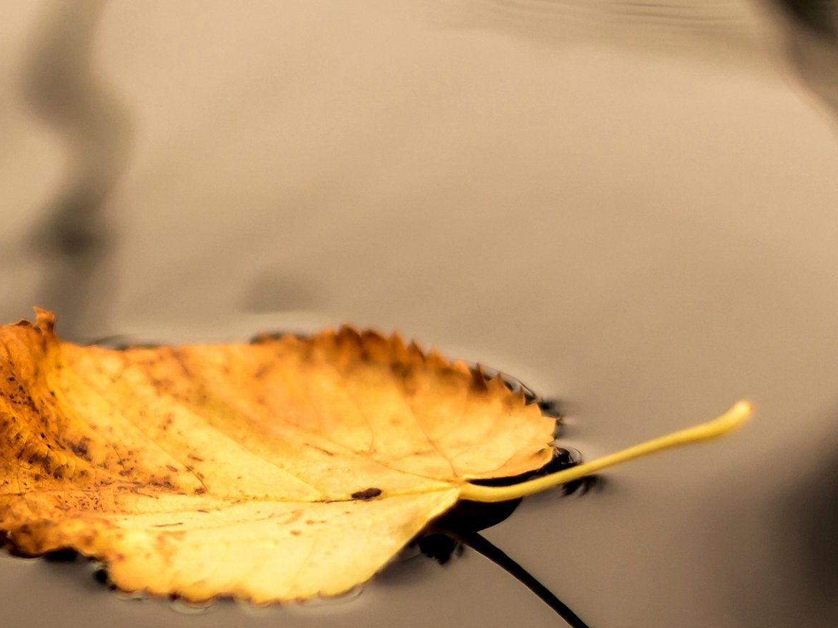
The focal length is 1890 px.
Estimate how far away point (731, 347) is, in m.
0.249
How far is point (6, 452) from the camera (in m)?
0.215
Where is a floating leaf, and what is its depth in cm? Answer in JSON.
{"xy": [242, 453], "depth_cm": 22.5}
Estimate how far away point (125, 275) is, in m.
0.266
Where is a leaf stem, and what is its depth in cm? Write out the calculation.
Location: (617, 457)
Endpoints: (462, 499), (750, 416)
Size in the image = sqrt((750 - 462)**2 + (499 - 416)**2) = 300 px
Physical size ~ 3.2 cm
Depth = focal length * physical size / size in the image = 1890 * 3.2 / 300 = 20.2 cm
